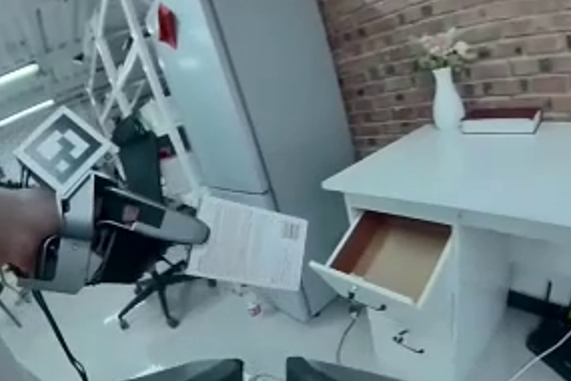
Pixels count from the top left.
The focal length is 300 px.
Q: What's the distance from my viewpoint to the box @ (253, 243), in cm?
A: 33.3 centimetres
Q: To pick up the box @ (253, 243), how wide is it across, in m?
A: 0.115 metres
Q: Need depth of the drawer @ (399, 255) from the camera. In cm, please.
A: 85.8 centimetres
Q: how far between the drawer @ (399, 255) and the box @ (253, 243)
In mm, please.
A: 701 millimetres
